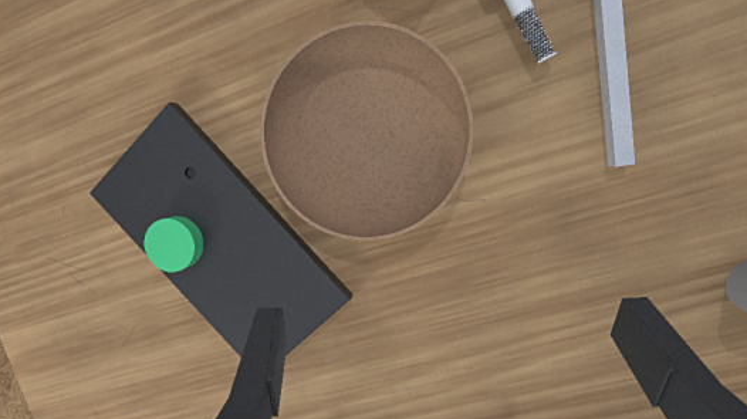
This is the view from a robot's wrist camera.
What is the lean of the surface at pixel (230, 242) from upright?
90°

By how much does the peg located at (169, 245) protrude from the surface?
1 centimeter

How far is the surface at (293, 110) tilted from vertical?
40°

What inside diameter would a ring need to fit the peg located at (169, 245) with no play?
3 centimeters

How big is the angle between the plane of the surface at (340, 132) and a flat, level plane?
0°

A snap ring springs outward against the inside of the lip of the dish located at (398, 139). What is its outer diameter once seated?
10 centimeters

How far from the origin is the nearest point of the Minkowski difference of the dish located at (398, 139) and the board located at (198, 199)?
2 centimeters

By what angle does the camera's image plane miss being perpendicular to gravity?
10°

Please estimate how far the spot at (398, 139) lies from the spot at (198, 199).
11 centimeters

